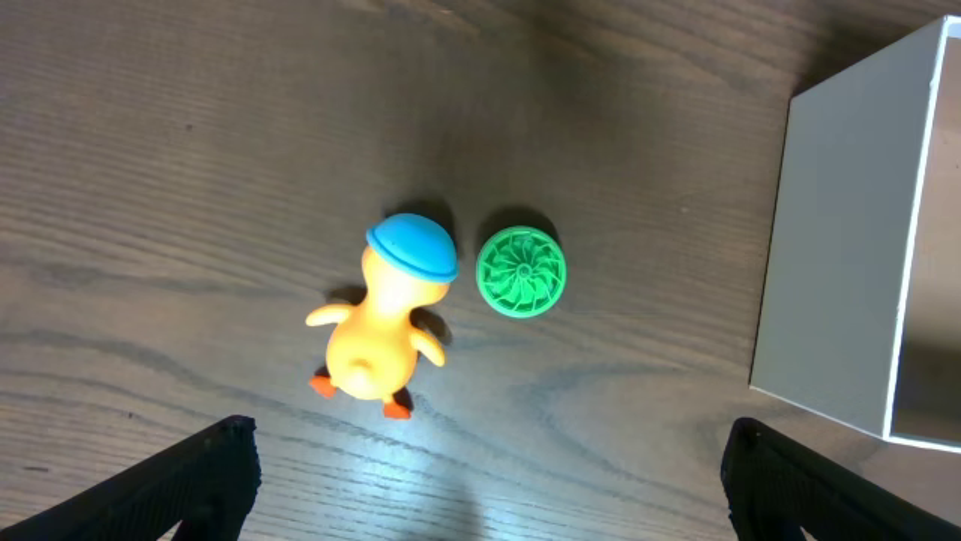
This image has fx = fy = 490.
which direction does the round green ribbed disc need to go to line up with the gripper, right or left as seen in the picture?
=> Left
Seen in this image, does the gripper lie left or right of the small orange-yellow duck?
=> Right
